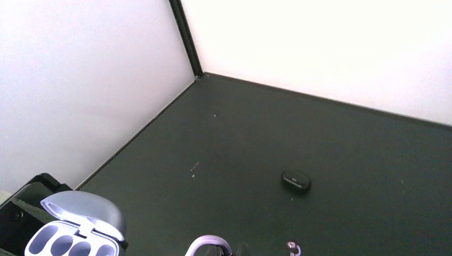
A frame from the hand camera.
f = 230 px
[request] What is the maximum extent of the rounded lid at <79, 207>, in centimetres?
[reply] 5.3 centimetres.
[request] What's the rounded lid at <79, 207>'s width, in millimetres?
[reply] 23 millimetres.
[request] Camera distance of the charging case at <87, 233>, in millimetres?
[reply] 150 millimetres.
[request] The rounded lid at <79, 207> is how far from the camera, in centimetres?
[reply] 14.7 centimetres.
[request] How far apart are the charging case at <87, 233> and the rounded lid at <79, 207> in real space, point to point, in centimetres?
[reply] 1.8 centimetres.
